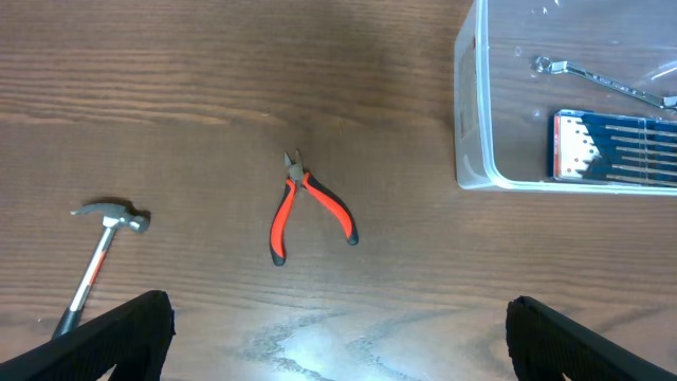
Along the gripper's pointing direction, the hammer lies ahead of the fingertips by 0.204 meters.
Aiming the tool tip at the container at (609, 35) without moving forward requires 0.289 meters right and 0.061 meters up.
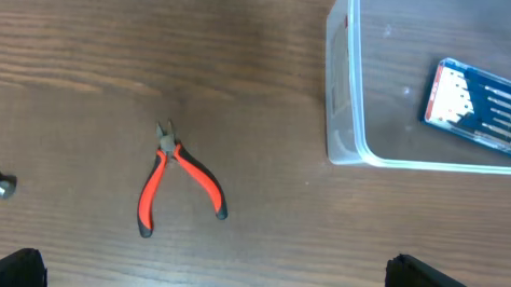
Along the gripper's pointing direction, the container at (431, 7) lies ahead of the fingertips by 0.328 meters.
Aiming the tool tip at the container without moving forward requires 0.230 meters right and 0.043 meters up.
